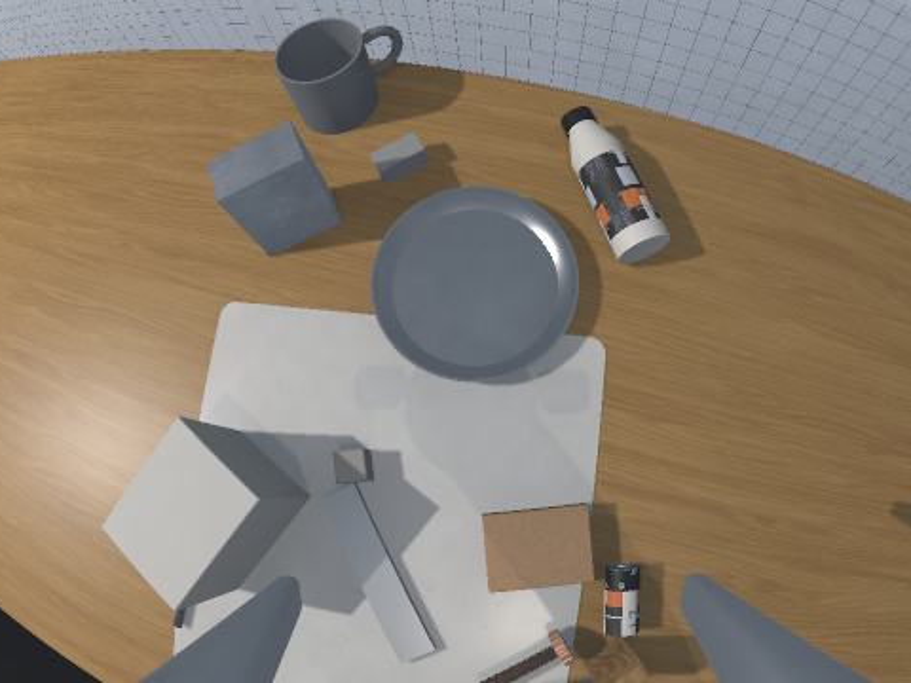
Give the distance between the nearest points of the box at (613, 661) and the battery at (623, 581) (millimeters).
6

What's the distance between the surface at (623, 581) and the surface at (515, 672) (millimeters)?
101

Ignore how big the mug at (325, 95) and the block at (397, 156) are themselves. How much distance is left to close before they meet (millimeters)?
51

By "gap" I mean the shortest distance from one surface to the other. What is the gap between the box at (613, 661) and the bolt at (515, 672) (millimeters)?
10

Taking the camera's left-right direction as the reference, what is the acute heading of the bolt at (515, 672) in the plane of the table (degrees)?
30

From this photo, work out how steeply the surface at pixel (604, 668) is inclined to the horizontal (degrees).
90

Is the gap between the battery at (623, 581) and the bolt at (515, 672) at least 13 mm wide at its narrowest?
yes

